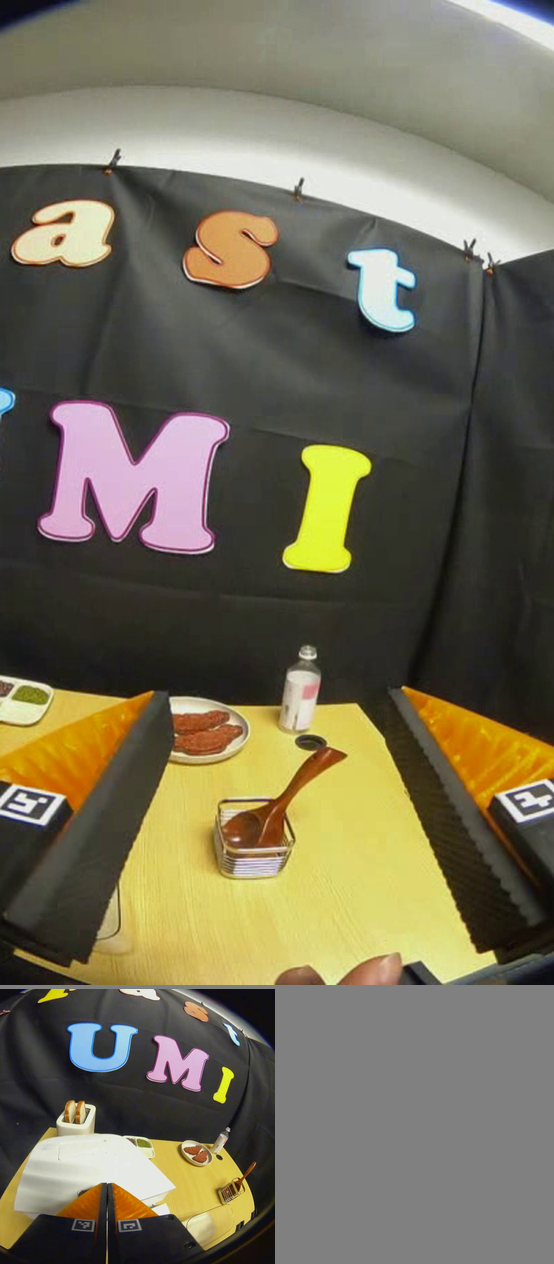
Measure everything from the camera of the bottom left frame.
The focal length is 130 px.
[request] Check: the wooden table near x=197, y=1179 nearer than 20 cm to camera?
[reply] nope
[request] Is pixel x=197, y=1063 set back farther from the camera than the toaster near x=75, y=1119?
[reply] yep
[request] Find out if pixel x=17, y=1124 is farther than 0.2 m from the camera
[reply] yep
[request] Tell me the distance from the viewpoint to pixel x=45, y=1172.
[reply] around 15.3 cm
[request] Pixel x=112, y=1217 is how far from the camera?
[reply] around 7.4 cm
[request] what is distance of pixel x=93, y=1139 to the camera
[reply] around 26.9 cm
